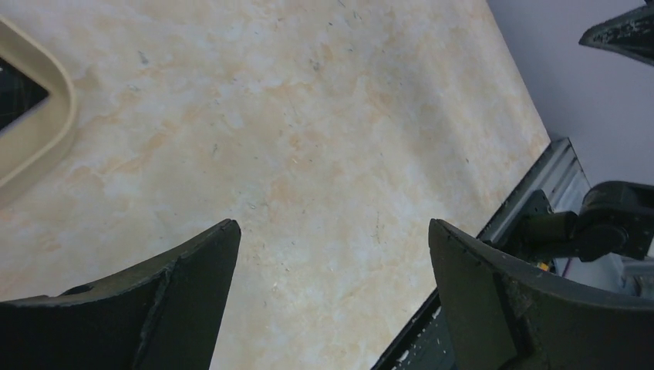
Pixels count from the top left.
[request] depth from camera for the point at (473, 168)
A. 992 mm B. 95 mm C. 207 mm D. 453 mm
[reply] D
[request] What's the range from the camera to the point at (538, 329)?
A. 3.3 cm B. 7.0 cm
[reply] B
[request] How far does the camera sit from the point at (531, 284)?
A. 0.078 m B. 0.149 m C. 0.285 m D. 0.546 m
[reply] A
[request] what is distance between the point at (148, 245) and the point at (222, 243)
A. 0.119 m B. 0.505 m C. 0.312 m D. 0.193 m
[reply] A
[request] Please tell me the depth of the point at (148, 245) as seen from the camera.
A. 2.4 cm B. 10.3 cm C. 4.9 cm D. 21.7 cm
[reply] D
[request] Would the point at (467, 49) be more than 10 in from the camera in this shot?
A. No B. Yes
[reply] B
